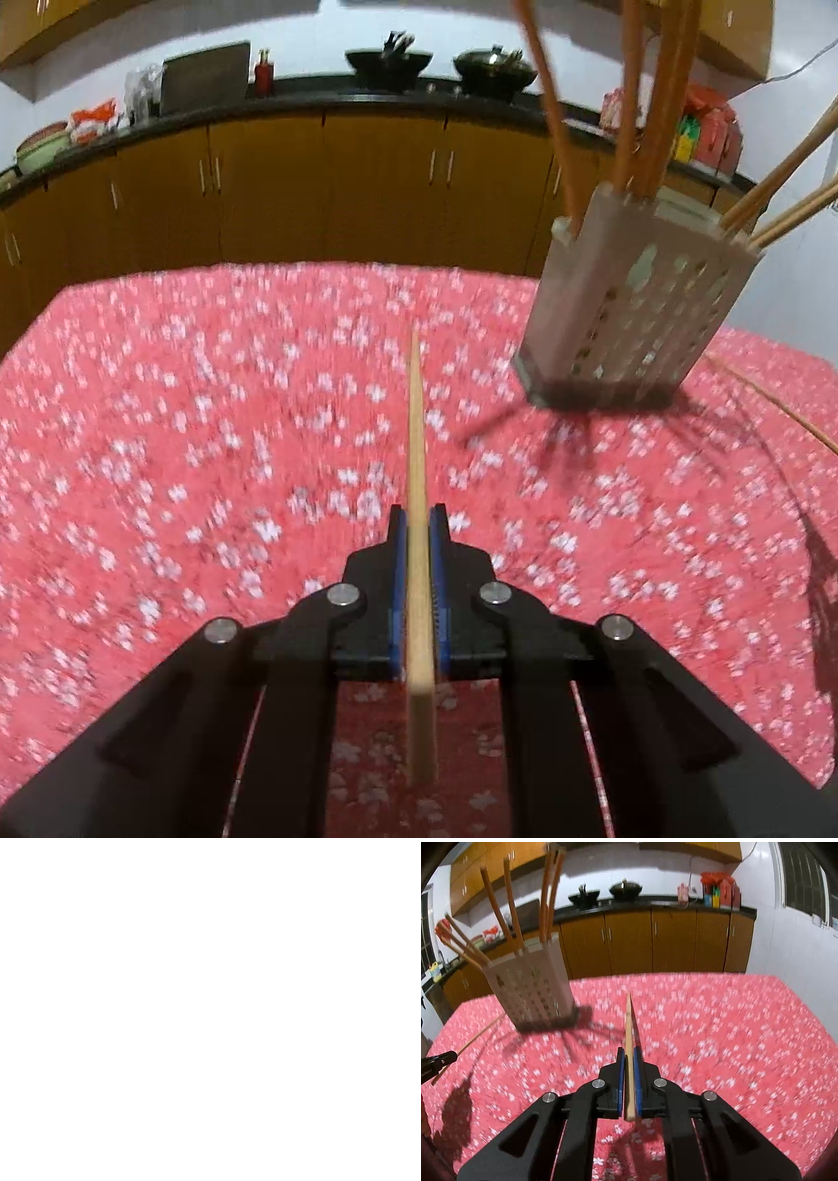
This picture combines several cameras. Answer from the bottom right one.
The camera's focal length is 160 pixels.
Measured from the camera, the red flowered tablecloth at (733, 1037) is 8 inches away.
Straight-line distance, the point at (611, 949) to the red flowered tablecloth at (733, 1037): 50 inches.
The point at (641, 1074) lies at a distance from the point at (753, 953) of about 76 inches.
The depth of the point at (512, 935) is 42 inches.
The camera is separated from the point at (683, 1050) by 8 inches.
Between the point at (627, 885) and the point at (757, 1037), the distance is 59 inches.
